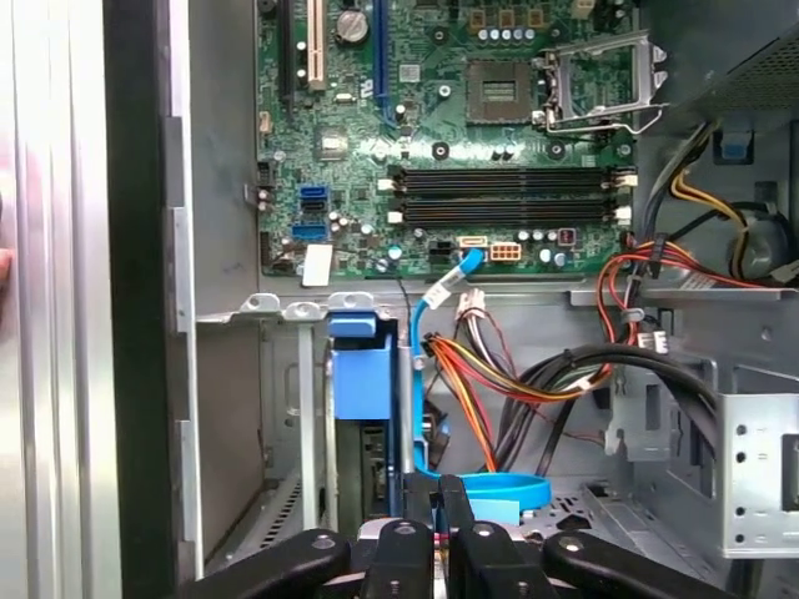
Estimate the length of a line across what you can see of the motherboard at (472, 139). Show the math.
Actual size: about 24.6 cm
Endpoints: (259, 139), (633, 139)
Size in pixels = 633 - 259 = 374 px
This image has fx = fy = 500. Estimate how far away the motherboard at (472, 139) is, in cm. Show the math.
Distance = focal length * actual size / size in pixels = 500 * 24.6 / 374 = 32.9 cm
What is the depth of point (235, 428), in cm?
28.5
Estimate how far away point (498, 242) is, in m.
0.317
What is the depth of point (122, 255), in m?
0.172
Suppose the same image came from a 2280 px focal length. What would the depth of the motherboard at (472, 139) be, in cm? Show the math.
Distance = focal length * actual size / size in pixels = 2280 * 24.6 / 374 = 150.0 cm
